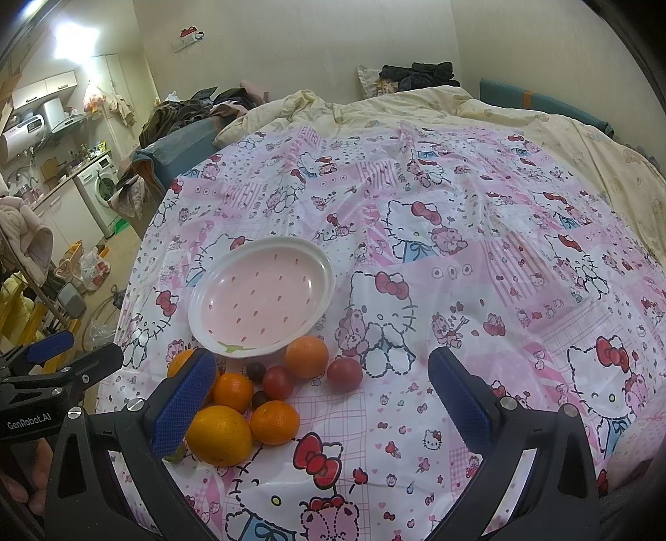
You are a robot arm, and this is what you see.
Q1. From where the camera stands, is the surface at (264, 392) or the surface at (169, 404) closer?
A1. The surface at (169, 404).

Q2. Work out how far the surface at (197, 83) is from the camera's viewpoint.
A2. Roughly 1.131 m.

Q3. i need the depth for the surface at (390, 187)
A3. Roughly 0.461 m.

Q4. What's farther from the viewpoint: the surface at (438, 484) or the surface at (230, 234)?
A4. The surface at (230, 234).

Q5. Is it more than 0.26 m from the camera to the surface at (221, 219)? (yes/no)
A5. Yes.

Q6. If I drew a straight line from the surface at (264, 392) to the surface at (438, 484), how long would it be?
A6. Roughly 0.181 m.

